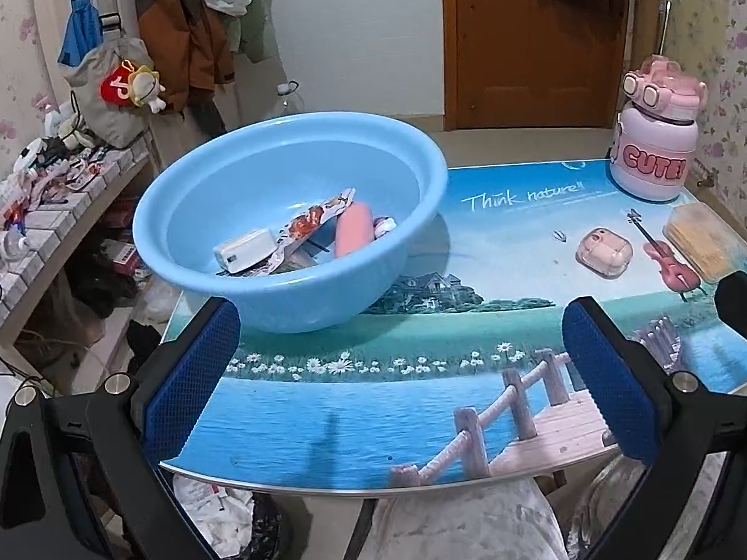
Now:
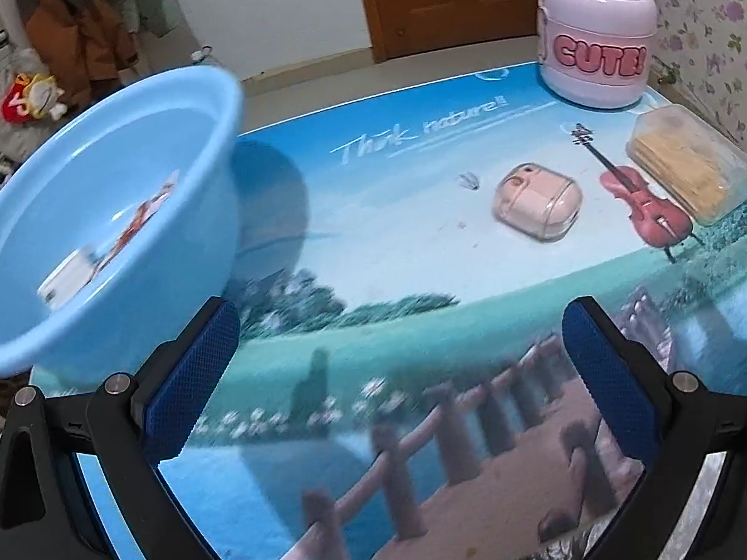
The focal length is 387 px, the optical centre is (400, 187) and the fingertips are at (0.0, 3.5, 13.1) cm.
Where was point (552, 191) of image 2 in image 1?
[616, 246]
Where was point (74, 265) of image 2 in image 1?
[260, 241]
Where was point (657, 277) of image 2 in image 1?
[674, 308]
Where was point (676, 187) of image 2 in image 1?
[693, 257]
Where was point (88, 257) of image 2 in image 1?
[272, 237]
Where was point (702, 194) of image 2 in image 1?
[709, 263]
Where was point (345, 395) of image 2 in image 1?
[485, 351]
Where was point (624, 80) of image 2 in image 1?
[668, 182]
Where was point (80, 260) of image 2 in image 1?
[266, 237]
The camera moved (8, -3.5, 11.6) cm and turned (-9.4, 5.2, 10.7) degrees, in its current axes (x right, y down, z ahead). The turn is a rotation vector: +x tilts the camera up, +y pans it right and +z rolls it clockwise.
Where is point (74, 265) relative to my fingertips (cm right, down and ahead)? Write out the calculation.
In image 1: (260, 241)
Lens distortion: too large to triangulate
Depth by eye ≈ 18.7 cm
Right of the camera ≈ -21.9 cm
Down from the camera ≈ 5.2 cm
Offset = (right, down, depth) − fingertips = (-21.9, 5.2, 18.7) − (0.0, 3.5, 13.1) = (-21.9, 1.7, 5.6) cm
Between the fingers? no
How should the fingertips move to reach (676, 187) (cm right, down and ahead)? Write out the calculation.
In image 1: (693, 257)
Lens distortion: too large to triangulate
Depth by eye ≈ 21.5 cm
Right of the camera ≈ 18.8 cm
Down from the camera ≈ 0.0 cm
Offset = (right, down, depth) − fingertips = (18.8, 0.0, 21.5) − (0.0, 3.5, 13.1) = (18.8, -3.5, 8.4) cm
Between the fingers? no
